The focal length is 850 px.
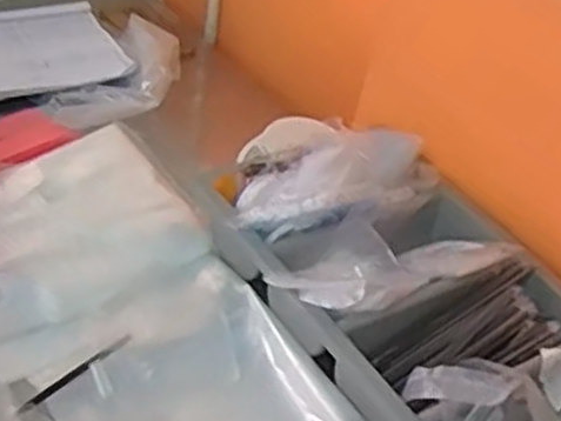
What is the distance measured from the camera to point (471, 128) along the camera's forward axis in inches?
42.83

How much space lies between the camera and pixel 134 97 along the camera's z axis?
117.3 centimetres

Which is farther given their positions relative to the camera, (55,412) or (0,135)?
(0,135)

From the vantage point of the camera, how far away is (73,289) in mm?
877

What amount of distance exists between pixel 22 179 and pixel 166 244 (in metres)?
0.185

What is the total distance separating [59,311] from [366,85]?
485mm

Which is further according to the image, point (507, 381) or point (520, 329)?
point (520, 329)

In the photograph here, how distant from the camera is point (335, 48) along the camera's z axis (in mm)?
1558

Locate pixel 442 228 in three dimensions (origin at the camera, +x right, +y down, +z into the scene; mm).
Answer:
(187, 21, 998)

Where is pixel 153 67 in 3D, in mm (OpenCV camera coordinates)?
(-175, -197, 1171)

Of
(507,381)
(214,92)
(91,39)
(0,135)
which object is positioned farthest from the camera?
(214,92)

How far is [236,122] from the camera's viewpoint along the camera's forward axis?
1566mm

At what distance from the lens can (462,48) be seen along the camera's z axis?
106.0cm

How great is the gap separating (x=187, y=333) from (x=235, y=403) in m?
0.095

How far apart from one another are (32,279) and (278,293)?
0.260m

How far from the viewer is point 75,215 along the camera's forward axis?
94.1 cm

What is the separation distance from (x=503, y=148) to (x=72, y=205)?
1.749ft

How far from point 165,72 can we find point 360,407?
563 millimetres

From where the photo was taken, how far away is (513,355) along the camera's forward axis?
2.824ft

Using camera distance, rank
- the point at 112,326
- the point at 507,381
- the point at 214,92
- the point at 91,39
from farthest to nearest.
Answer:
the point at 214,92 → the point at 91,39 → the point at 112,326 → the point at 507,381

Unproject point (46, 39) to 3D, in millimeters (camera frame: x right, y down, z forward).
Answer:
(-338, -247, 1217)

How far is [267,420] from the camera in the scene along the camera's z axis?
31.71 inches
